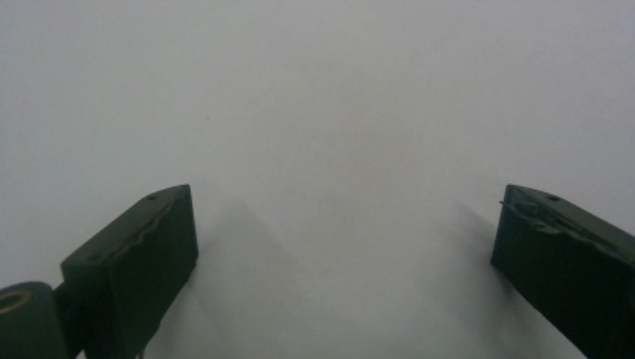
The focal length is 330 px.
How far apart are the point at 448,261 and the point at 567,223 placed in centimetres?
3.5

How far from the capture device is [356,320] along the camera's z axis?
89 millimetres

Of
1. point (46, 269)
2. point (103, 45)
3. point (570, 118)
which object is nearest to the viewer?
point (46, 269)

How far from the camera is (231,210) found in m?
0.104

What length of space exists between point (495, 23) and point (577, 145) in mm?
64

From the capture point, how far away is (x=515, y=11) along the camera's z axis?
145 millimetres

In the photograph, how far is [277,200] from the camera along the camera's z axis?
105mm

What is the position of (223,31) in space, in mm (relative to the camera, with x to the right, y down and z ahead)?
(-41, -64, 143)

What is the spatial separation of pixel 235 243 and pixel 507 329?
79 mm

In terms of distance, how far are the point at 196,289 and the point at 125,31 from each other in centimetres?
12.0

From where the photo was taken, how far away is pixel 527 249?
2.93 inches

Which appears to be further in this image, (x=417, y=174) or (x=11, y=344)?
(x=417, y=174)

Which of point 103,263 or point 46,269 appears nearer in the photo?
point 103,263

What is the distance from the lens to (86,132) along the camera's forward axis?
4.69 inches

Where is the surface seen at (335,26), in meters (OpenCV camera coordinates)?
(0.007, -0.066, 0.143)

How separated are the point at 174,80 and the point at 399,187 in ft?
0.313

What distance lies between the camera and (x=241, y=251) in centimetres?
9.8

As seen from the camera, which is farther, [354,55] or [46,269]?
[354,55]

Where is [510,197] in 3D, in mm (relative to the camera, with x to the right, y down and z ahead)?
(47, 4, 80)

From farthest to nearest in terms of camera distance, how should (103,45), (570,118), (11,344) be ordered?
(103,45) → (570,118) → (11,344)

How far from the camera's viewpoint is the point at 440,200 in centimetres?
10.5

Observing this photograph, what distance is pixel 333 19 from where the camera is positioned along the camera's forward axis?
14.5cm

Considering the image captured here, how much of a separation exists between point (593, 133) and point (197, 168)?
0.137 m
